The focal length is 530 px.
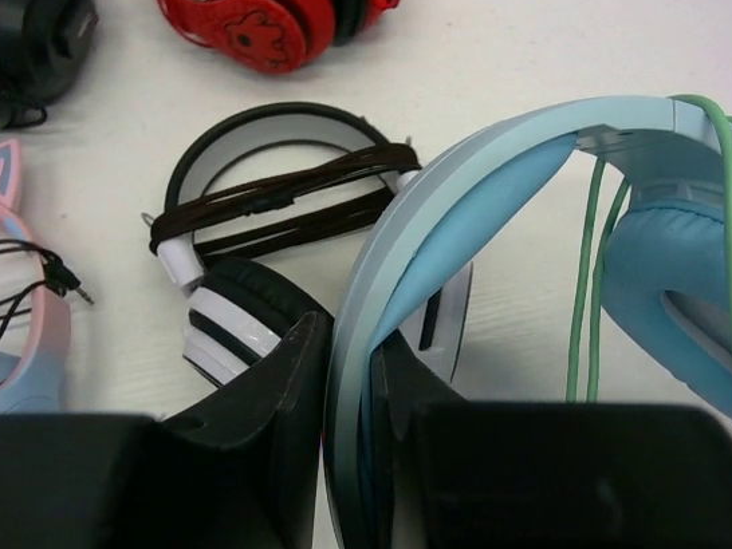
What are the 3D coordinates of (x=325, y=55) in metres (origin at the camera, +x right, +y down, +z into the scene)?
(-0.030, -0.162, 0.384)

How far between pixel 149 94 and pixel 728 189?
0.349 metres

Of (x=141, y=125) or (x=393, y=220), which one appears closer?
(x=393, y=220)

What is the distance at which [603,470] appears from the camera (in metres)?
0.031

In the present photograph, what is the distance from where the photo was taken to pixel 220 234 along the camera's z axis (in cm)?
33.0

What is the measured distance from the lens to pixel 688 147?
0.478 feet

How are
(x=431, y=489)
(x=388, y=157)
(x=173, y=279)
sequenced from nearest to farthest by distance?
(x=431, y=489) < (x=173, y=279) < (x=388, y=157)

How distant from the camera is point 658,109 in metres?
0.136

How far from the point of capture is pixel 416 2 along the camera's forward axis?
40.7 cm

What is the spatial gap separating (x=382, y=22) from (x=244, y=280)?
0.878ft

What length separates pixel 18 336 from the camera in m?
0.277

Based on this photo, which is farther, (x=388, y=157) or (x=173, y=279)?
(x=388, y=157)

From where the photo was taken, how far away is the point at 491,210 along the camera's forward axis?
0.124 m

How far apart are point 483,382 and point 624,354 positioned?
94 mm

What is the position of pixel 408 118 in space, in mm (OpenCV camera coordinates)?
(30, -111, 371)

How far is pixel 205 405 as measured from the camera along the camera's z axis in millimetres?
83

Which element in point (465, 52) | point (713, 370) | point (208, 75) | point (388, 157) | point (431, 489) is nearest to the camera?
point (431, 489)

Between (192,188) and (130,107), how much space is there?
0.091 m

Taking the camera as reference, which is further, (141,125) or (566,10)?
(566,10)

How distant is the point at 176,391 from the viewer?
30.0cm

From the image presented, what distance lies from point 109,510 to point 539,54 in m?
0.438

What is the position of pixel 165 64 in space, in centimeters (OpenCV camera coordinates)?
(-14.3, -15.0, 37.0)

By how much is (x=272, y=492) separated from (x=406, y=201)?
0.079 meters
